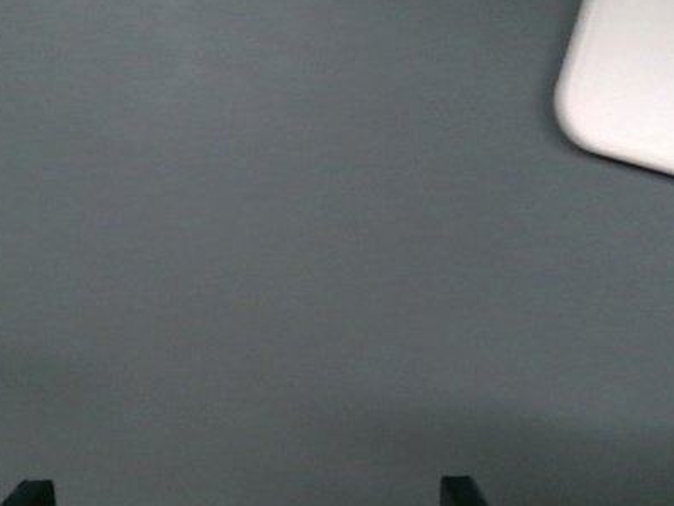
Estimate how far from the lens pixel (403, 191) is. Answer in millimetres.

430 mm

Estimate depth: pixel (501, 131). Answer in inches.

16.8 in

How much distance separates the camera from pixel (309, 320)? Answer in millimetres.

436 mm

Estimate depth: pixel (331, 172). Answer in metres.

0.429 m

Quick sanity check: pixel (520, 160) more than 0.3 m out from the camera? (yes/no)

yes

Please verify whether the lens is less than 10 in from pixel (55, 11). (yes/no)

no

